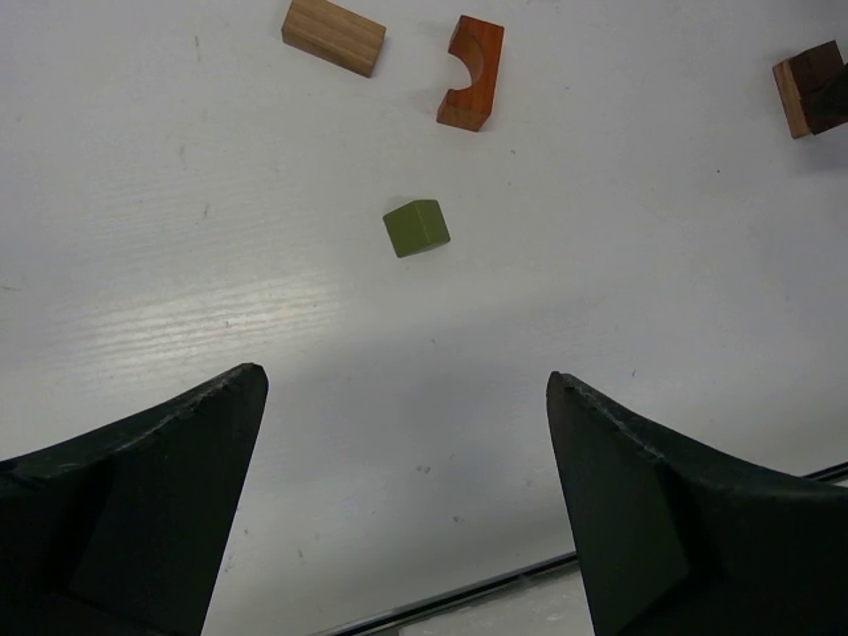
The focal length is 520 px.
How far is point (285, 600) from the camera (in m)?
0.319
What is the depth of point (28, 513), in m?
0.063
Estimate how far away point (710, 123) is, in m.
0.392
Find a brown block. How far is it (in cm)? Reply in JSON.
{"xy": [319, 27], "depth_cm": 32.1}
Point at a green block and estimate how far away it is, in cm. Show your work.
Pixel: (416, 225)
Edges: (390, 235), (443, 218)
Size in the image = sqrt((443 - 390)**2 + (235 - 218)**2) = 56 px
Real size ~ 3.7 cm
Depth = focal length * real size / size in the image = 520 * 3.7 / 56 = 34.4 cm
